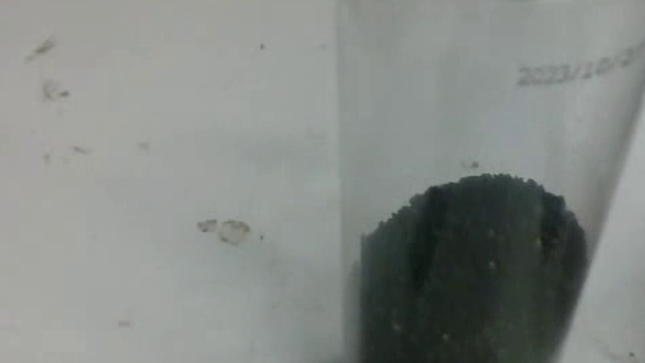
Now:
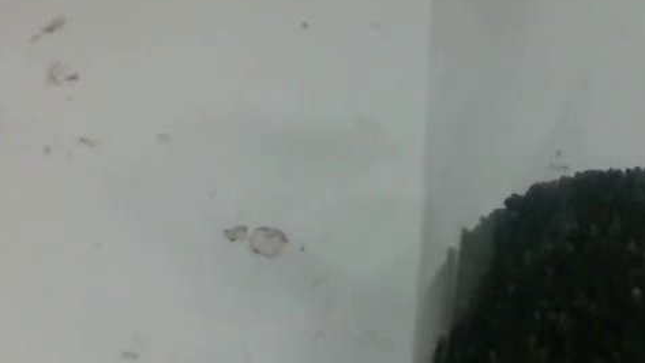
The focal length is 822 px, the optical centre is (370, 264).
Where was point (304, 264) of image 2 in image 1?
[263, 250]
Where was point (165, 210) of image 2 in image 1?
[148, 208]
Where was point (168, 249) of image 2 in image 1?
[151, 239]
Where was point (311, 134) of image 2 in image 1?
[268, 142]
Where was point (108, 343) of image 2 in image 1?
[106, 315]
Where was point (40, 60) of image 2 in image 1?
[34, 78]
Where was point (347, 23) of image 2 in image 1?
[298, 44]
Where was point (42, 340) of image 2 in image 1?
[53, 314]
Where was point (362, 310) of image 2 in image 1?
[309, 286]
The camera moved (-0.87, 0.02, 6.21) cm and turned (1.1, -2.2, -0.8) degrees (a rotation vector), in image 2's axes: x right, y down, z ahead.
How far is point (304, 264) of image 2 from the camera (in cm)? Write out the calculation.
Match in image 1: (263, 250)
Lens distortion: small
With the camera's turn undone = (263, 250) rotated by (-1.1, 2.2, 0.8) degrees = (295, 265)
Disparity in x = 295 - 304 = -9 px, too small to triangulate
Depth ≈ 25.1 cm
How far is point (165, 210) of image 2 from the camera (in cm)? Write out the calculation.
Match in image 1: (148, 208)
Lens distortion: small
With the camera's turn undone = (148, 208) rotated by (-1.1, 2.2, 0.8) degrees = (182, 221)
Disparity in x = 182 - 165 = 17 px
Pixels from centre = 182 - 370 = -188 px
Depth = (focal length * move right - pixels from centre * move ahead) / disparity = (822 * (-0.87) - (-188) * 6.21) / 17 = (-715.14 - (-1167.48)) / 17 = 452.34 / 17 = 26.6 cm
